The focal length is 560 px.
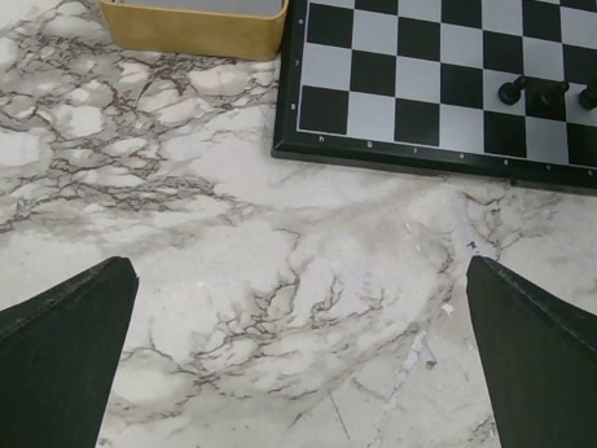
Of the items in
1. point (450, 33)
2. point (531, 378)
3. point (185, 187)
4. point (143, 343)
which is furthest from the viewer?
point (450, 33)

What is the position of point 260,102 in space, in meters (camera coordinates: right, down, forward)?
(-0.025, -0.082, 0.377)

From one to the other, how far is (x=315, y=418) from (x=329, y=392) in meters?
0.02

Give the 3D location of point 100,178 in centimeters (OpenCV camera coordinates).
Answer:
(-12.3, -2.9, 35.4)

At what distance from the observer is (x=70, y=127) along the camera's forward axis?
1.176 feet

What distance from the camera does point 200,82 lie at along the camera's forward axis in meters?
0.38

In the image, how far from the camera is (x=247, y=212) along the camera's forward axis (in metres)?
0.36

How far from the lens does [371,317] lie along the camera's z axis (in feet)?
1.17

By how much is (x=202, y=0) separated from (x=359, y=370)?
0.27m

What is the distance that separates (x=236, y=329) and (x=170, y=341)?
0.04m

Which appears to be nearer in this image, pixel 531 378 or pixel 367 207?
pixel 531 378

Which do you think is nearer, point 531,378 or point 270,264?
point 531,378

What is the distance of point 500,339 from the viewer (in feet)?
0.40

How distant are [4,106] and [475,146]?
30.5 centimetres

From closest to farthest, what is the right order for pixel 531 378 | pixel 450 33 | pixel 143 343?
pixel 531 378 < pixel 143 343 < pixel 450 33

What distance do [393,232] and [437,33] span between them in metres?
0.15

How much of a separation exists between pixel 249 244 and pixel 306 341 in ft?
0.23

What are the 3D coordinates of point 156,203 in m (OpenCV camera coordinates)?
(-0.088, -0.013, 0.355)

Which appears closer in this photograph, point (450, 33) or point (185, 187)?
point (185, 187)

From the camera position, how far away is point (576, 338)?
3.47 inches

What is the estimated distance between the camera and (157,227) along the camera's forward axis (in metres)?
0.35

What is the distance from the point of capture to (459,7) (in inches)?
15.49

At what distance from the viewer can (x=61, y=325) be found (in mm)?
110
